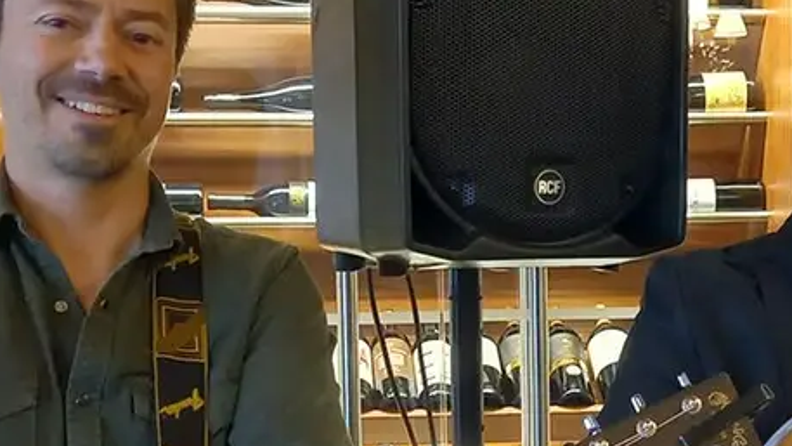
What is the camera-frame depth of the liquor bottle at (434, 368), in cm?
239.3
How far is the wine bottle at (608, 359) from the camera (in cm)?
249.6
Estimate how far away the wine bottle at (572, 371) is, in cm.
244.9
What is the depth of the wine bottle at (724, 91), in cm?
242.8
